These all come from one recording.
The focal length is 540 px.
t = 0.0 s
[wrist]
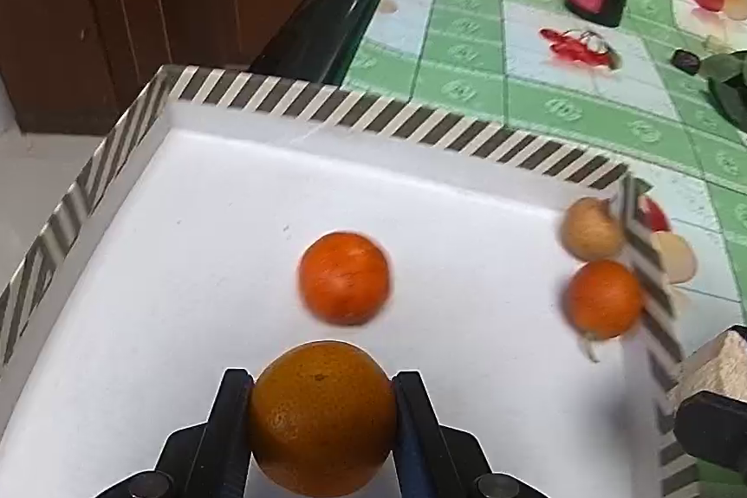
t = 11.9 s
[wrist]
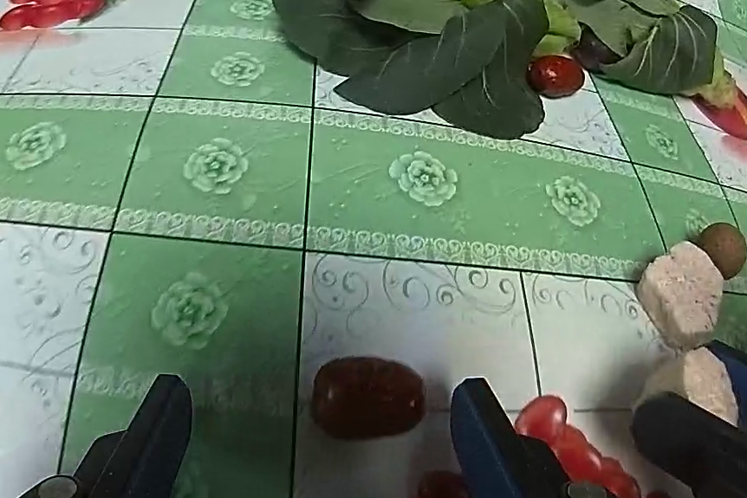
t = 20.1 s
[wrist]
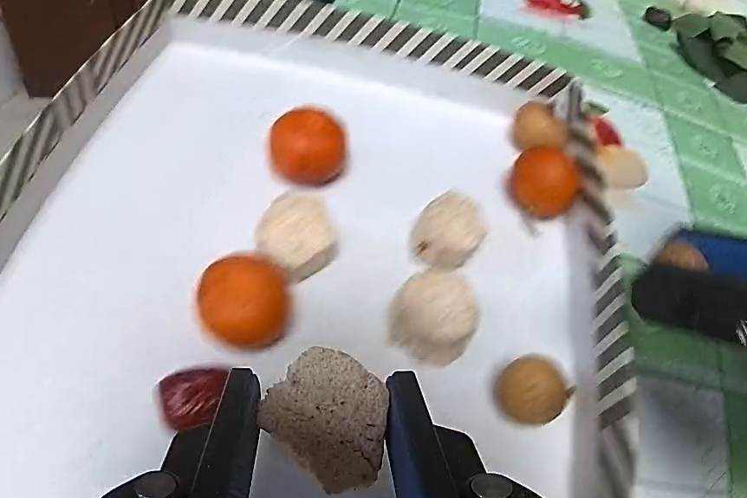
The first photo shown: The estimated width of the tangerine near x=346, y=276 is three centimetres.
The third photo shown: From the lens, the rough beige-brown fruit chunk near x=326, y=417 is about eleven centimetres away.
